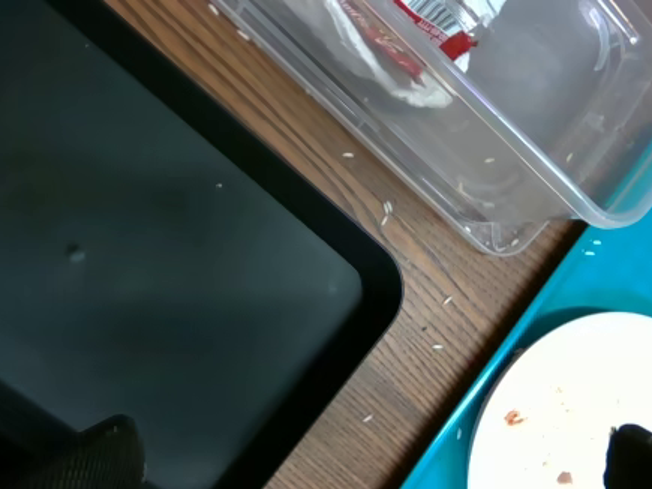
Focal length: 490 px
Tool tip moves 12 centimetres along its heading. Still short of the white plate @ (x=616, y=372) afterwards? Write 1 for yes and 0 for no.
1
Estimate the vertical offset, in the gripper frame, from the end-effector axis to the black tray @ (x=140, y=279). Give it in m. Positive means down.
0.037
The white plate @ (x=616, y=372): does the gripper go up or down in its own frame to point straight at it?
down
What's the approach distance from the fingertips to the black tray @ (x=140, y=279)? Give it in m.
0.142
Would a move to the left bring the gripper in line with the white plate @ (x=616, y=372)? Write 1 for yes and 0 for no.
0
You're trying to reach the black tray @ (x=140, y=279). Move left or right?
left
